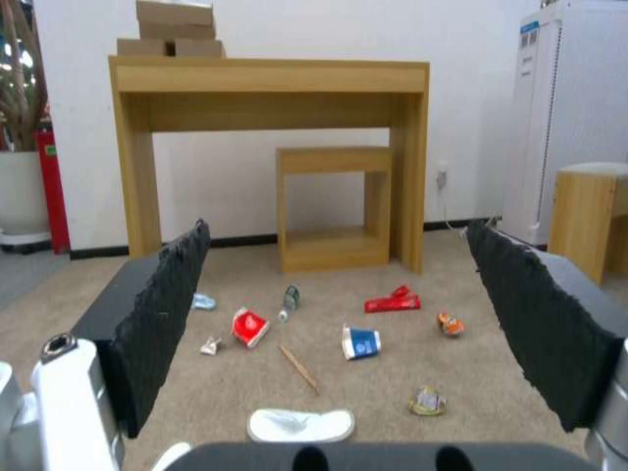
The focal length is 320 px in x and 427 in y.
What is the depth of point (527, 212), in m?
1.807
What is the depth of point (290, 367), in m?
0.982
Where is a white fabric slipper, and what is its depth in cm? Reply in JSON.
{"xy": [280, 426], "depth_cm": 75.1}
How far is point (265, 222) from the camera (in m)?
2.035
